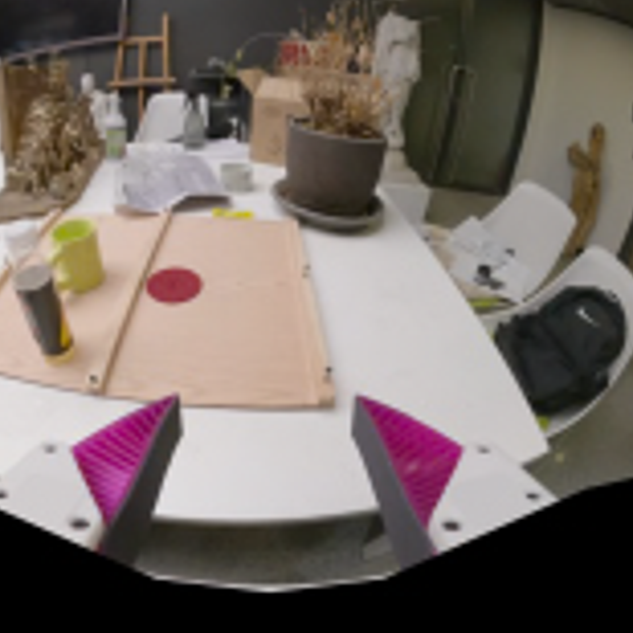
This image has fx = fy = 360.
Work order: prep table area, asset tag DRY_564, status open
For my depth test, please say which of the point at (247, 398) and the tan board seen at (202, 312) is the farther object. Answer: The tan board seen at (202, 312).
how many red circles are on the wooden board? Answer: There is one red circle on the board.
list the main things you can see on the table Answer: wooden board, green mug, dark cylinder with yellow, potted dried plant, papers, bottles
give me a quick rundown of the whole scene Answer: A white table holds a light wooden board with a mug and a dark cylinder on it, plus a big grey pot of dried plants and some papers further back. White chairs sit to the right, one with a black backpack on it. An easel and a pale statue stand in the background, and two gripper fingers with magenta pads show at the bottom.
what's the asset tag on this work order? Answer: DRY_564
